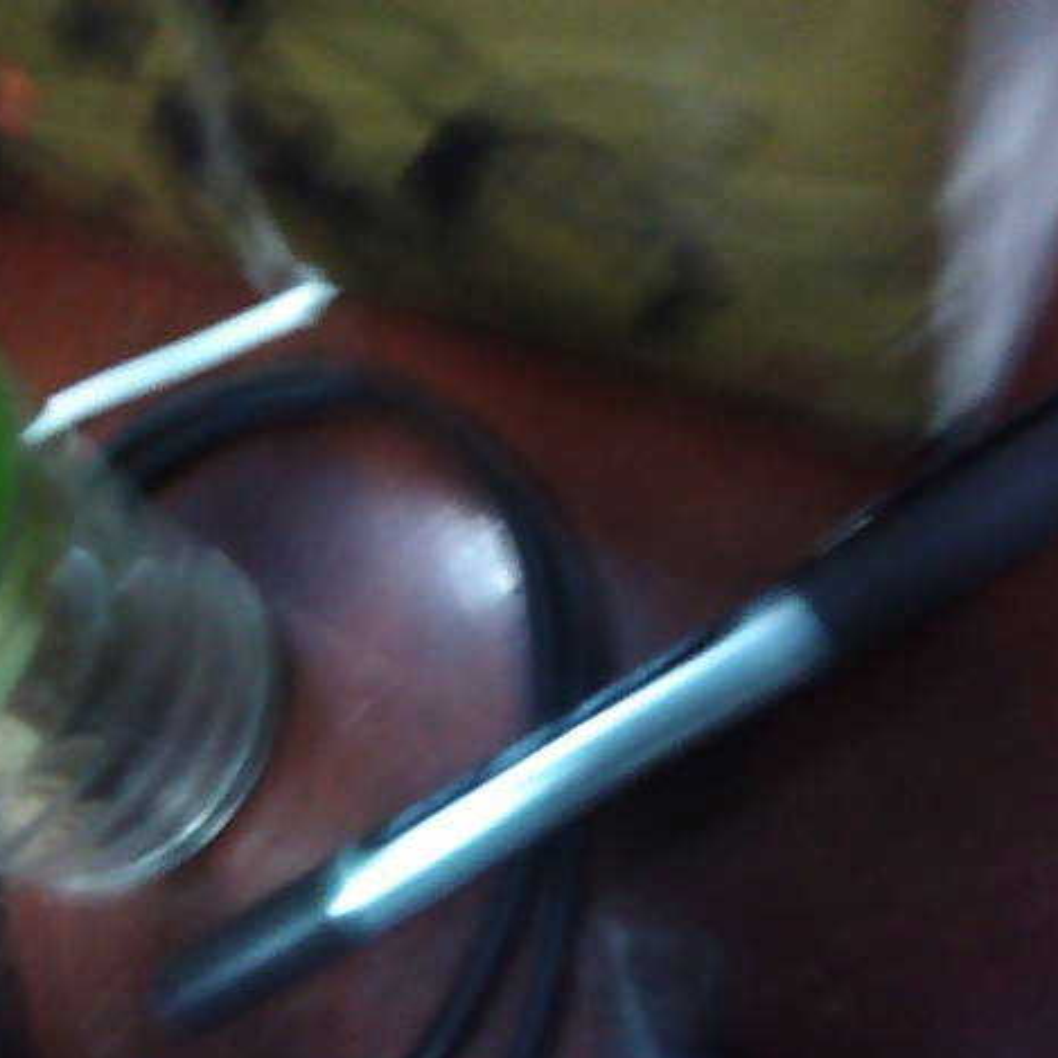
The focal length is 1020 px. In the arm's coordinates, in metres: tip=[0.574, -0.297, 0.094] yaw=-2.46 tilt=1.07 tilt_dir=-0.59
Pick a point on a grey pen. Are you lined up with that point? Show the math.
Grey pen: at (1009, 495)
Spot straight below the gripper: (396, 975)
Offset right in the image ≈ 0.068 m
Offset up in the image ≈ 0.043 m
Image right, in the arm's axes = (cos(yaw), sin(yaw)) = (cos(-2.46), sin(-2.46)) = (-0.777, -0.630)
Image up, in the arm's axes = (-sin(yaw), cos(yaw)) = (0.630, -0.777)
Move = offset right × image right + offset up × image up = 0.068 × (-0.777, -0.630) + 0.043 × (0.630, -0.777) = (-0.026, -0.076) m
Goal = tip + move = (0.574, -0.297) + (-0.026, -0.076) = (0.548, -0.373) m
Distance to move = √((-0.026)² + (-0.076)²) = 0.080 m
Lined up (within 0.02 m)? 0.080 ≥ 0.02, so no
